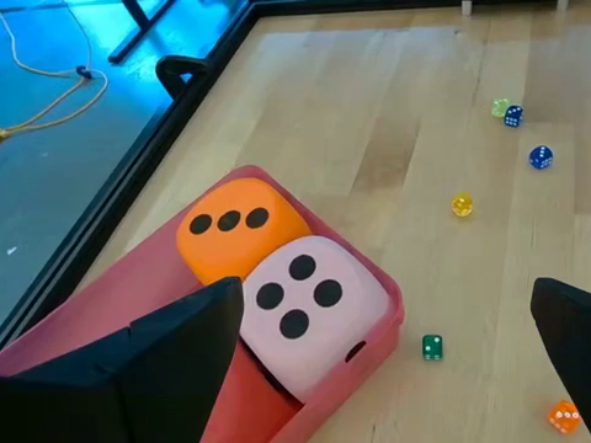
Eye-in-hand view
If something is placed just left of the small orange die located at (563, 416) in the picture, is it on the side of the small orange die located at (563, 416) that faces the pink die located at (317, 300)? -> yes
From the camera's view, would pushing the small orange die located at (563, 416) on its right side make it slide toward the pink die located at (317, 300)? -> yes
